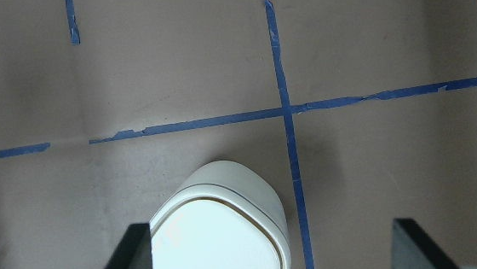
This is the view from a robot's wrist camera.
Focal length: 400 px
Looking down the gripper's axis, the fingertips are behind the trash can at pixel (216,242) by 0.172 m.
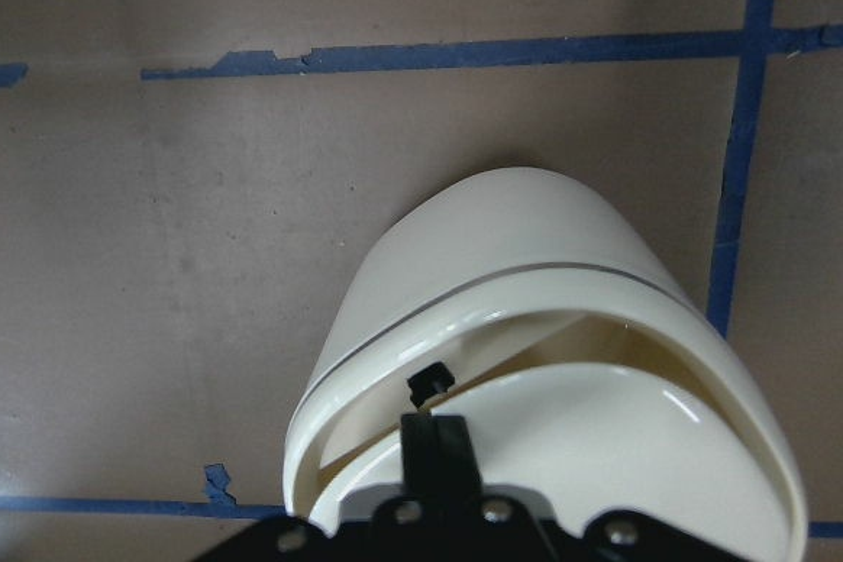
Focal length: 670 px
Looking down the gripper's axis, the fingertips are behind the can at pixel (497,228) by 0.055 m.
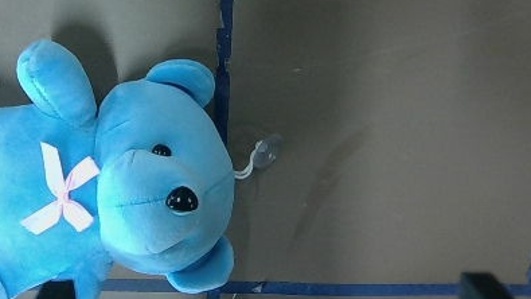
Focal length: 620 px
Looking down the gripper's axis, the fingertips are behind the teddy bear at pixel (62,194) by 0.213 m.
